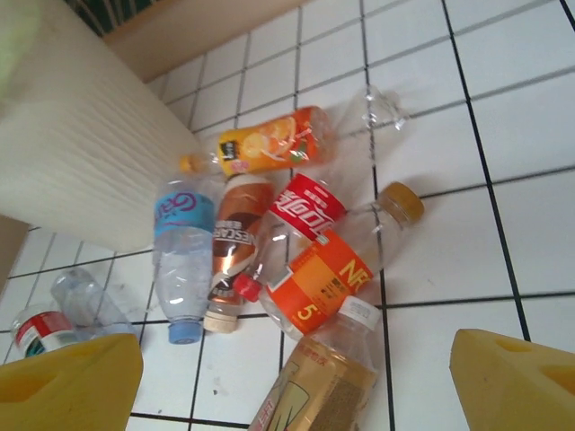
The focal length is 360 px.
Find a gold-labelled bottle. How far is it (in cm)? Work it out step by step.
Location: (320, 391)
Edges: (290, 356), (367, 399)
Span in pixels = √((367 − 290)² + (399 − 356)²) = 88 px
Physical span ≈ 6.1 cm
Distance from the camera = focal length × physical span / span in pixels = 360 × 6.1 / 88 = 25.0 cm
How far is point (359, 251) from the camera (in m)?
0.297
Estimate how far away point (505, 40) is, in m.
0.363
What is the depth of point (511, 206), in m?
0.291
